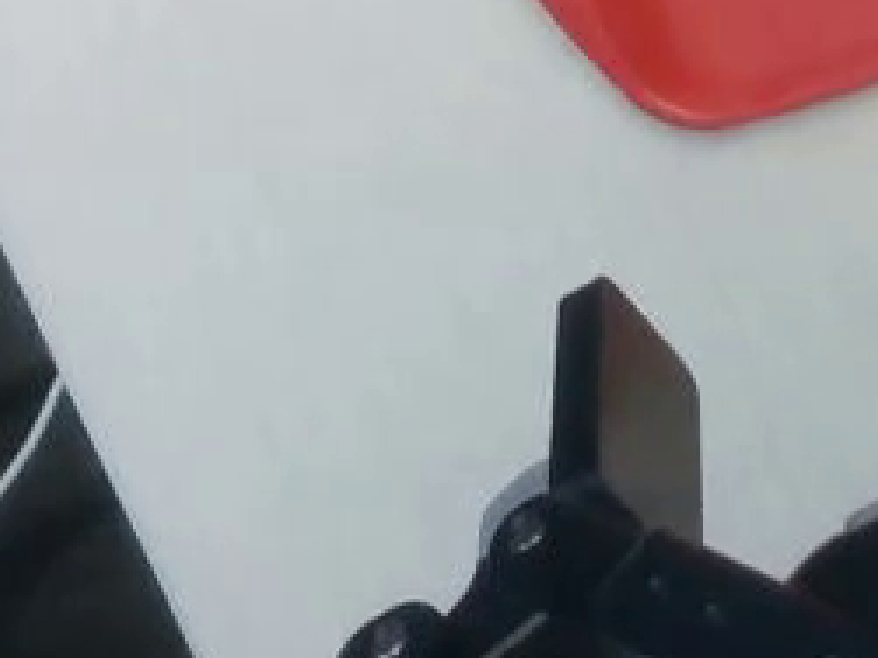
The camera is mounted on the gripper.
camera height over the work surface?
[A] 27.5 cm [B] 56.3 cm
B

